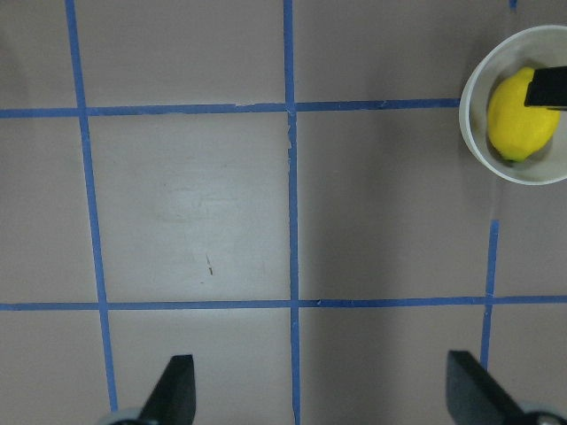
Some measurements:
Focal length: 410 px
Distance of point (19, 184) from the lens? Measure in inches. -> 19.2 in
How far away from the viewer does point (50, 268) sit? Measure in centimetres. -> 50.7 cm
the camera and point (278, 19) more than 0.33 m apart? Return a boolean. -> True
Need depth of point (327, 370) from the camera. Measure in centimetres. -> 52.8 cm
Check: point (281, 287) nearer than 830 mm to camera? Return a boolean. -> True
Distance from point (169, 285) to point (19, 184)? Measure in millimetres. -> 214 mm
